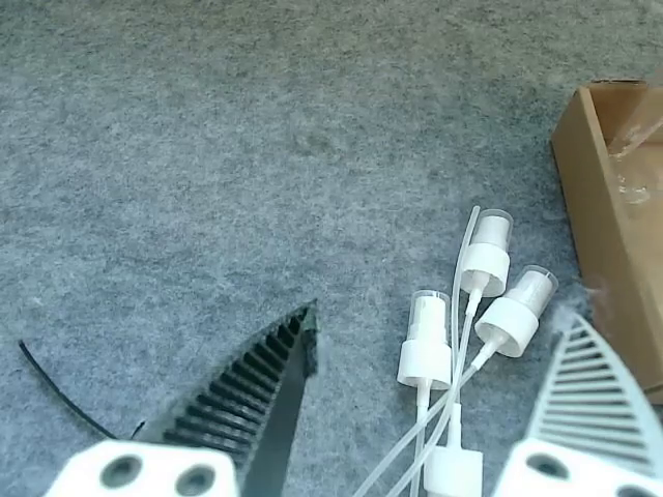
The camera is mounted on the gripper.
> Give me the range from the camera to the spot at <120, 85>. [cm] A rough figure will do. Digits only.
29
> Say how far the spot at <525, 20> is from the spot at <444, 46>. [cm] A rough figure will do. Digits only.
6
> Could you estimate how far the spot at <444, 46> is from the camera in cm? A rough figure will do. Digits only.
31
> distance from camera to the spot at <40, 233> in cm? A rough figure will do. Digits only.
24
